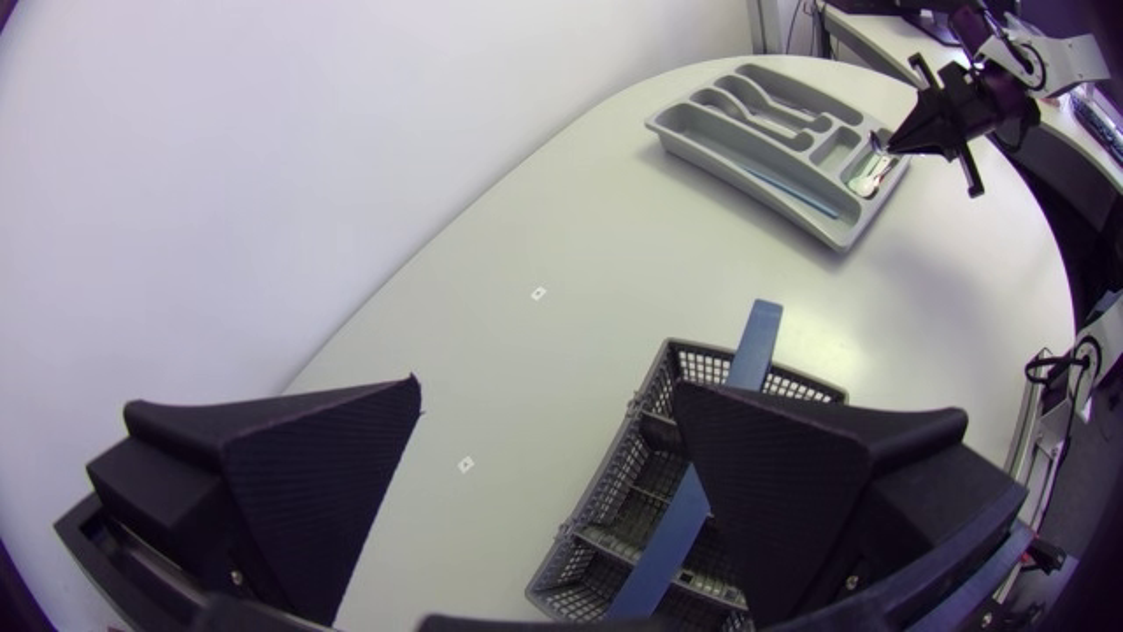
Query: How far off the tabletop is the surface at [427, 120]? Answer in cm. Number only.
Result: 17.3
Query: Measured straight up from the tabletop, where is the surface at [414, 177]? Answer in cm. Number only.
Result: 10.7
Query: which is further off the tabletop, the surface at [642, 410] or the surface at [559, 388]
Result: surface at [642, 410]
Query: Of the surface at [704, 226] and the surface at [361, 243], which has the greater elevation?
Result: surface at [361, 243]
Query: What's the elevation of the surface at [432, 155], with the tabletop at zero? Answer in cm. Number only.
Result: 11.7
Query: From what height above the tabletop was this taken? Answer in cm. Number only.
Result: 38.8
